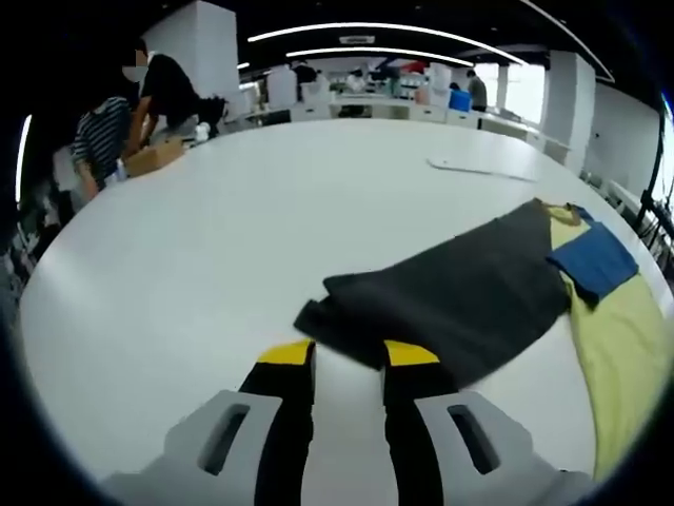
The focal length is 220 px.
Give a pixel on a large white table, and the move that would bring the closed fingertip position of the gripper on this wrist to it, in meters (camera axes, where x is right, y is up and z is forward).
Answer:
[211,222], offset (-0.189, 0.088, 0.150)

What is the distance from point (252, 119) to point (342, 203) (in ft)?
7.891

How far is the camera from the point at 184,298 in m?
0.169

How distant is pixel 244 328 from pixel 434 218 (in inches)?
9.04

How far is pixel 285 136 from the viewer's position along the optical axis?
636 mm

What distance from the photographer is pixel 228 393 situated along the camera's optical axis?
0.060 meters

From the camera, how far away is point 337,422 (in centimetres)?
9.8

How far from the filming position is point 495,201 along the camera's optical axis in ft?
0.926

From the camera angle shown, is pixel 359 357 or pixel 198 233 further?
pixel 198 233

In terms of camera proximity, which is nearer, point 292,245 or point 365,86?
point 292,245

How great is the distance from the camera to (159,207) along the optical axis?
0.348 meters

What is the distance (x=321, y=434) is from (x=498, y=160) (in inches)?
24.69

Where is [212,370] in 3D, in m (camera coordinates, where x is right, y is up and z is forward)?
(-0.094, -0.085, 0.119)

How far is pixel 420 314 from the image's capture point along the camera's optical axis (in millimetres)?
145

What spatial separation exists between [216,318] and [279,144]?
0.538 m

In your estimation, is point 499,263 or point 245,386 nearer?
point 245,386

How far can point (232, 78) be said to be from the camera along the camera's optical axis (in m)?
1.989

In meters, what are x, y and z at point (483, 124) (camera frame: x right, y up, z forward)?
(2.022, 1.827, 2.451)
